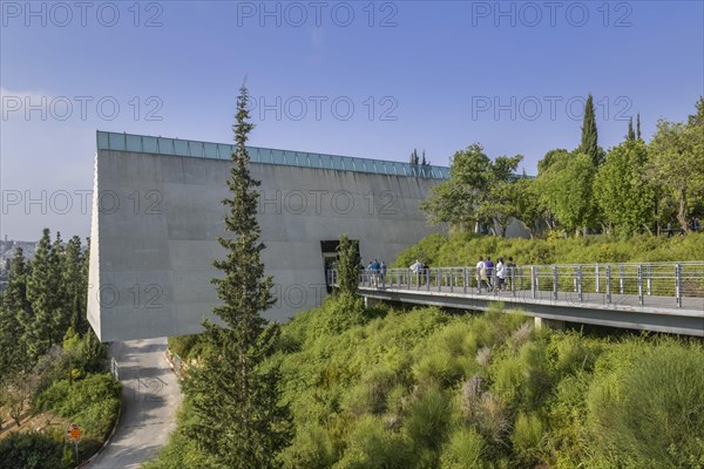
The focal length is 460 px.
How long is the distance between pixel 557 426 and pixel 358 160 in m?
26.9

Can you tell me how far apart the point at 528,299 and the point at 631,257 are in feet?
28.2

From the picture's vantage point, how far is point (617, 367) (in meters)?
9.48

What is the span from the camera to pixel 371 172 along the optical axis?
1351 inches

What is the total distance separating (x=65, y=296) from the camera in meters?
36.6

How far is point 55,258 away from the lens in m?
38.2

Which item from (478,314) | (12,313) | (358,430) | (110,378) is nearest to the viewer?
(358,430)

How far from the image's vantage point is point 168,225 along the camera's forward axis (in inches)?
1002

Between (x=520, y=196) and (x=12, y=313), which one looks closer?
(x=520, y=196)

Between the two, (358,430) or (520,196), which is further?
(520,196)

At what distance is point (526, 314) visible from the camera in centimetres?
1293

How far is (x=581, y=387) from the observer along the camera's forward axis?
9383 millimetres

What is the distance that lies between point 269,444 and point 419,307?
35.6 feet

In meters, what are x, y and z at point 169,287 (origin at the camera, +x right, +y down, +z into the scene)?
(-9.53, 2.79, 23.97)

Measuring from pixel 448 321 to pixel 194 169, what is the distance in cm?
1872

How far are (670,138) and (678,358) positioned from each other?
1806 centimetres

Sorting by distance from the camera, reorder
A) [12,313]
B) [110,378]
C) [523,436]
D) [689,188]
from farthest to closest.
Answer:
[12,313]
[110,378]
[689,188]
[523,436]

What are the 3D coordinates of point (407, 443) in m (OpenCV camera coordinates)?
(1.20, 4.50, 9.86)

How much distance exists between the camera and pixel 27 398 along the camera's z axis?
2584 cm

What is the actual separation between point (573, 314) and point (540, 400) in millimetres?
2922

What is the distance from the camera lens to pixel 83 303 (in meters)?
38.3

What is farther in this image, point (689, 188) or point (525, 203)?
point (525, 203)

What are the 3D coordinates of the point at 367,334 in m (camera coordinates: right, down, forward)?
(0.66, 4.15, 18.98)
